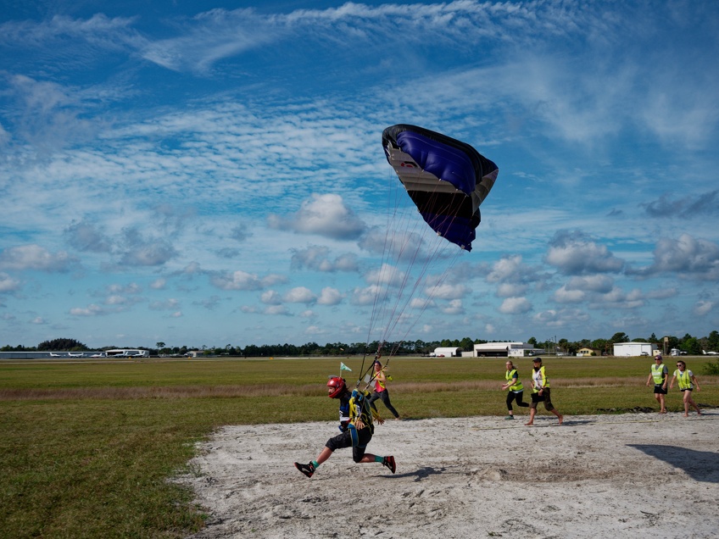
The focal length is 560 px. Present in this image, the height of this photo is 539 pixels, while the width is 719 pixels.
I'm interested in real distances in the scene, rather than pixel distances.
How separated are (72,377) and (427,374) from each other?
37.7 meters

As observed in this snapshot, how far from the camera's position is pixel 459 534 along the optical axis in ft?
23.7

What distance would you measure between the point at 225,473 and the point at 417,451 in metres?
4.28

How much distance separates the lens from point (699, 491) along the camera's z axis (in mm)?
8972

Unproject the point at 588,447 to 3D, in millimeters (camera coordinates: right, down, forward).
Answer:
(5146, 4014, 12469)

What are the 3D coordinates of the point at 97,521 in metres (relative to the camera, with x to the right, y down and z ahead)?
(-3.69, 3.55, 7.89)

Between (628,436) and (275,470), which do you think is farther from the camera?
(628,436)

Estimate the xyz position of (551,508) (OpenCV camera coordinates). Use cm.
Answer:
(284, 353, 819)

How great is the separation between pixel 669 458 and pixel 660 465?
77cm

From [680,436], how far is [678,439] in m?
0.58

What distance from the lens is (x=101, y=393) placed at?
1230 inches

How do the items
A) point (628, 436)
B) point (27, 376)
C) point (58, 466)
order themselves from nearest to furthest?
point (58, 466) → point (628, 436) → point (27, 376)

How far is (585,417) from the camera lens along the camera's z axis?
1797cm

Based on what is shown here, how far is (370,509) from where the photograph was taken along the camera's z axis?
832cm

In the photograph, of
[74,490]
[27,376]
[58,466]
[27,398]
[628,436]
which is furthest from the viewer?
[27,376]

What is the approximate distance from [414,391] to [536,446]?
17.6 metres

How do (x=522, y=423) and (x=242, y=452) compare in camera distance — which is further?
(x=522, y=423)

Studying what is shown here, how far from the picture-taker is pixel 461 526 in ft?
24.6

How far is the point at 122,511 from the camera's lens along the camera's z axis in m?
8.30

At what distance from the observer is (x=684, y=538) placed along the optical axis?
6962mm

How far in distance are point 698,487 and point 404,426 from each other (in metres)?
8.36

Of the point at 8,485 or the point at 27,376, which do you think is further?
the point at 27,376

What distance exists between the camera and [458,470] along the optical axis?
10549 millimetres
